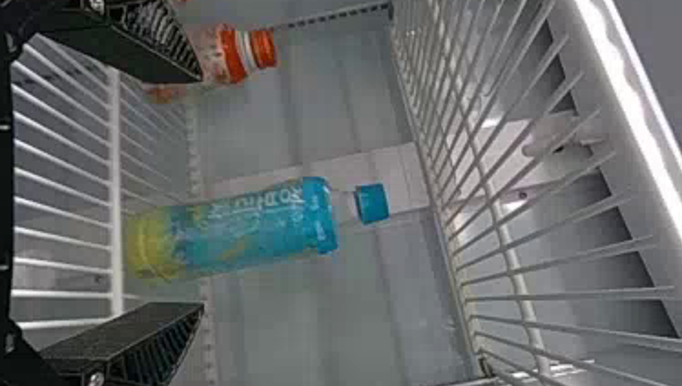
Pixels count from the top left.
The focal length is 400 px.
<question>What distance is there between the spot at (633,323) and the spot at (252,111)?
1: 20 in
2: 14 in</question>
<answer>1: 20 in</answer>
<question>Measure the spot at (259,348) to the spot at (159,42), straight line.
1: 8 in
2: 30 in
3: 59 in
4: 15 in</question>
<answer>4: 15 in</answer>
<question>Tell me which of the spot at (159,42) and the spot at (633,323) is more distant from the lens.
1: the spot at (633,323)
2: the spot at (159,42)</question>
<answer>1: the spot at (633,323)</answer>
<question>what is distance between the spot at (221,355) and the spot at (236,312)
1: 4 in
2: 2 in</question>
<answer>2: 2 in</answer>
